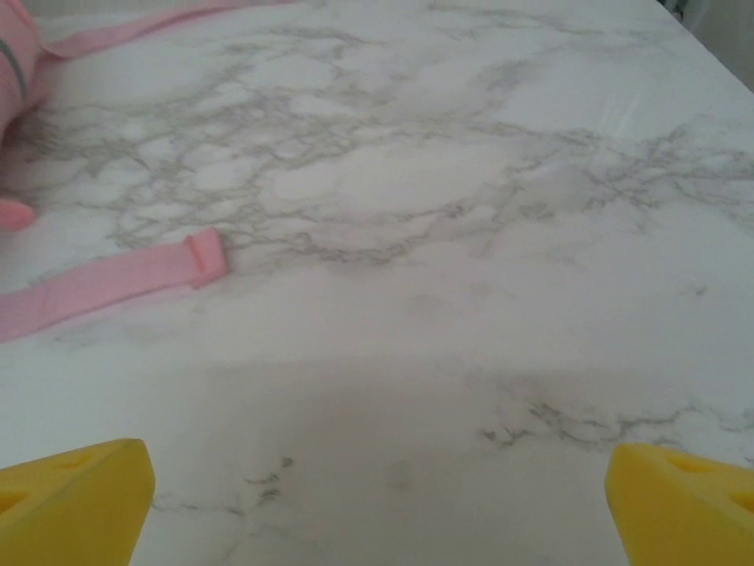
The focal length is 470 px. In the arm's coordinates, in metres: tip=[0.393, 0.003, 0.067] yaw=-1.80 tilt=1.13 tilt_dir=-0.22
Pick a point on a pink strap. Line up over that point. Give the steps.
Pink strap: pixel (106, 289)
Where the gripper would land: (383, 525)
Error right in the picture ≈ -0.114 m
Error up in the picture ≈ 0.087 m
Picture right, in the arm's axes = (cos(yaw), sin(yaw)) = (cos(-1.80), sin(-1.80)) = (-0.227, -0.974)
Picture up, in the arm's axes = (-sin(yaw), cos(yaw)) = (0.974, -0.227)
Move = error right * picture right + error up * picture up = -0.114 * (-0.227, -0.974) + 0.087 * (0.974, -0.227) = (0.111, 0.091) m
Goal = tip + move = (0.393, 0.003) + (0.111, 0.091) = (0.504, 0.094) m
Distance to move = sqrt(0.111^2 + 0.091^2) = 0.144 m
Lined up already (within 0.02 m)? 0.144 >= 0.02, so no
